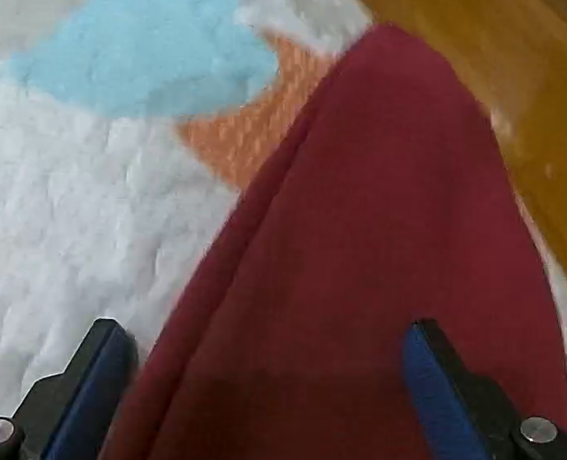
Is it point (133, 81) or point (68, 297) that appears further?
point (133, 81)

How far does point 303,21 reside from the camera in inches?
6.70

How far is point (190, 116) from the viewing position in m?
0.14

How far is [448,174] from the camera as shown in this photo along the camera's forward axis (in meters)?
0.14

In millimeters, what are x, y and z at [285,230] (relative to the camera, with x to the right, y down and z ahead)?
(0, 0, 121)

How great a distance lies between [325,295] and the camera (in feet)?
0.38

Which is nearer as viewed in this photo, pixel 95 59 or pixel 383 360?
pixel 383 360

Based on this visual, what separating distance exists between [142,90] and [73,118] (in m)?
0.02

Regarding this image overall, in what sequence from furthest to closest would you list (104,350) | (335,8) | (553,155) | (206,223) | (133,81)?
1. (553,155)
2. (335,8)
3. (133,81)
4. (206,223)
5. (104,350)

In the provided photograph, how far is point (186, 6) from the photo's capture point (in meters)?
0.16

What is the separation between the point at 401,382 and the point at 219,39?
0.383 ft

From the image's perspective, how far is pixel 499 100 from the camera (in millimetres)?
888

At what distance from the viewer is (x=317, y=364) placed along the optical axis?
0.355ft

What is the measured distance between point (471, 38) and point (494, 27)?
89 millimetres

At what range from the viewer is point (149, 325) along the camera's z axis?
4.42 inches

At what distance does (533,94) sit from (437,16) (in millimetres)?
265

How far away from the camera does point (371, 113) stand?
0.469 feet

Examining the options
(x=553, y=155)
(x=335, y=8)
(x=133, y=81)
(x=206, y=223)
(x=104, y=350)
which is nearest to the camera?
(x=104, y=350)

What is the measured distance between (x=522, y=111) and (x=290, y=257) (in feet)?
3.00

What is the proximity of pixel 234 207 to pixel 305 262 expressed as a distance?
0.076 ft

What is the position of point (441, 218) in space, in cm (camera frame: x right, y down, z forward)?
(4.2, -0.3, 13.2)

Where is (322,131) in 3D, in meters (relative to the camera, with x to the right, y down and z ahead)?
(0.011, -0.027, 0.138)

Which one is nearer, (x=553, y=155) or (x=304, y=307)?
(x=304, y=307)
